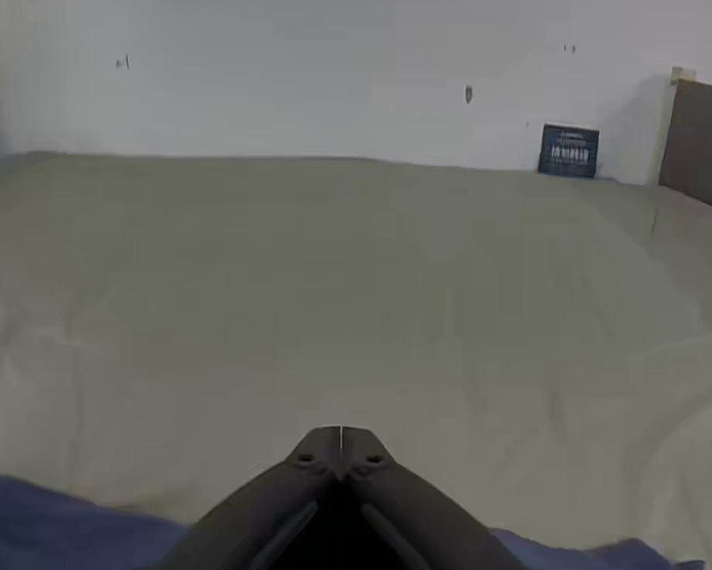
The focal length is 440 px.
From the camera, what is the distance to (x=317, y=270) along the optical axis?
562mm

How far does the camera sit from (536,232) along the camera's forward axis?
0.690 m

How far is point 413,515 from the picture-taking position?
0.074m

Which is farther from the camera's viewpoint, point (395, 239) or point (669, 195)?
point (669, 195)

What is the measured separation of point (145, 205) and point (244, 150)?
1.563 feet

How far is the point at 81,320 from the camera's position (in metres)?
0.433

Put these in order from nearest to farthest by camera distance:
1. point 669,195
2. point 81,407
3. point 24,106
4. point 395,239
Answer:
point 81,407 → point 395,239 → point 669,195 → point 24,106

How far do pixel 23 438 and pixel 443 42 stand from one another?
1.137 m

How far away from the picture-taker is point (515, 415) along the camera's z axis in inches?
14.32

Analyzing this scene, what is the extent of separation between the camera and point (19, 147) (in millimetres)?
1170

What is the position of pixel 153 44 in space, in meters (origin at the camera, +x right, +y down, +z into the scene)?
(-0.566, -0.656, 1.008)

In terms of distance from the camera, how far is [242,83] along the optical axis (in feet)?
3.475

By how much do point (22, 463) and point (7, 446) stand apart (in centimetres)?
2.6

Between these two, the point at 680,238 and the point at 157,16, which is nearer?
the point at 680,238

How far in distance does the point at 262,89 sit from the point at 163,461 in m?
1.009

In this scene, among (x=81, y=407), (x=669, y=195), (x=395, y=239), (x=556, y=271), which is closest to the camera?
(x=81, y=407)

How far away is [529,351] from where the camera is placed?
436 millimetres

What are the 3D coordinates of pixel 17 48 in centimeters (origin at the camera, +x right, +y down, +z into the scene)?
(-110.6, -73.6, 99.6)

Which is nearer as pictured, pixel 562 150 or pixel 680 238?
pixel 680 238

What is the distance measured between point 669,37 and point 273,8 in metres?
1.113

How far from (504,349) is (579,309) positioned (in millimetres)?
138

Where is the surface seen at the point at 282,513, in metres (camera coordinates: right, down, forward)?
(-0.014, 0.044, 0.076)

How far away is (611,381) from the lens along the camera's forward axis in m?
0.391
